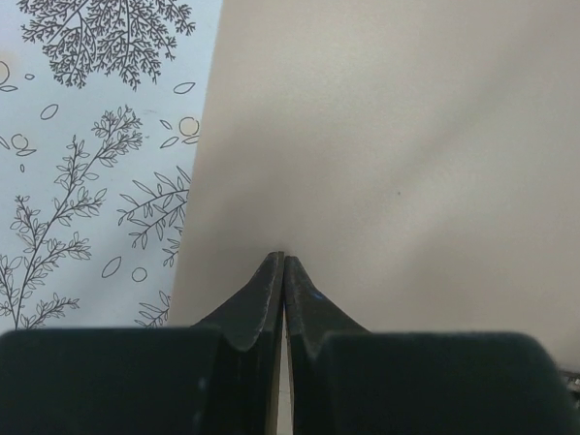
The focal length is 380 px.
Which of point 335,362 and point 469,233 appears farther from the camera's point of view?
point 469,233

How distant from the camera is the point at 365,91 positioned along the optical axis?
14.1 cm

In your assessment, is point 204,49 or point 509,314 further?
point 509,314

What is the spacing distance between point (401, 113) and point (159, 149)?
92 millimetres

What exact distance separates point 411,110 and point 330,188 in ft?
0.14

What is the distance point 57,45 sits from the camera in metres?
0.14

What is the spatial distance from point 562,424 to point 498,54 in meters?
0.15

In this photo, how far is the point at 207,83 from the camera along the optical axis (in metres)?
0.14

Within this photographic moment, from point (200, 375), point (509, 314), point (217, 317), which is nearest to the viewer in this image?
point (200, 375)

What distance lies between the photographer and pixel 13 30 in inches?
5.26

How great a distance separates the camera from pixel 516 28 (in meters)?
0.14

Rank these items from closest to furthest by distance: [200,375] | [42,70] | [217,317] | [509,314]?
[200,375] < [217,317] < [42,70] < [509,314]

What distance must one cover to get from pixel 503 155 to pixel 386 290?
0.07m

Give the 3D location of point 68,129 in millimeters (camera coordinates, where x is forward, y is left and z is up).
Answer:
(140, 83, 33)

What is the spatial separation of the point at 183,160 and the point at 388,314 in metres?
0.10

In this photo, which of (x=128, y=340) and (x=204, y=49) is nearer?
(x=128, y=340)

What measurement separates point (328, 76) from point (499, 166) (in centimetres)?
7.6

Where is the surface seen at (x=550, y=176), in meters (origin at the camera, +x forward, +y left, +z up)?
(0.151, -0.104, 0.016)

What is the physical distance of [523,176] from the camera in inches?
5.93

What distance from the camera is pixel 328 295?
158 mm

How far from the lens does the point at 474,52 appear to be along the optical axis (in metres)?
0.14

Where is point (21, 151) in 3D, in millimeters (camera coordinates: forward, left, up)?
(141, 101, 25)

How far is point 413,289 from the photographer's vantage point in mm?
159
